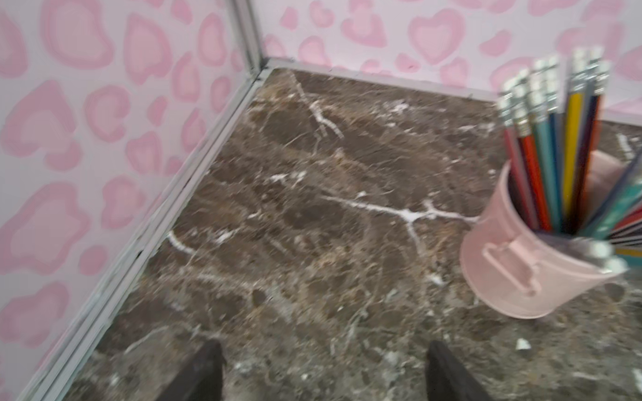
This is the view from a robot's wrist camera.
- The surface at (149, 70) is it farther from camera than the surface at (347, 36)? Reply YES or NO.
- NO
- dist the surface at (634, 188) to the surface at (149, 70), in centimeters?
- about 44.8 centimetres
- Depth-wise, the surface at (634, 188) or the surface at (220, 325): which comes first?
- the surface at (634, 188)
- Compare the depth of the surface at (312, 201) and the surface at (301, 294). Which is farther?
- the surface at (312, 201)
